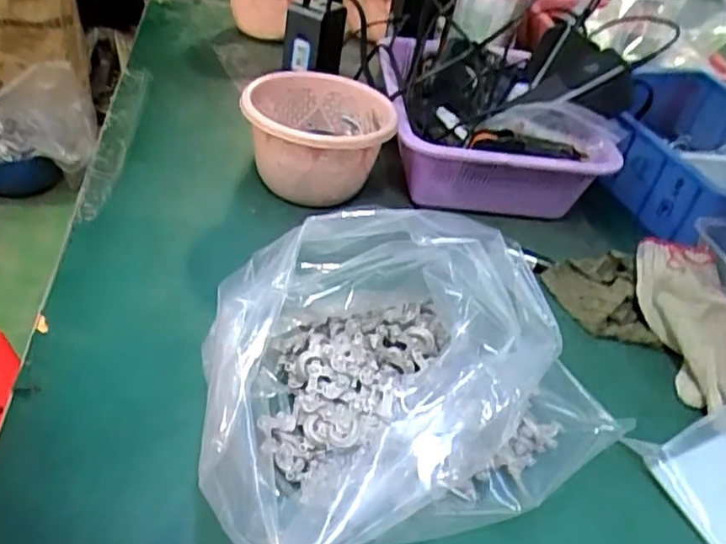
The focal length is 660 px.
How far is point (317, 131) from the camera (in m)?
0.669
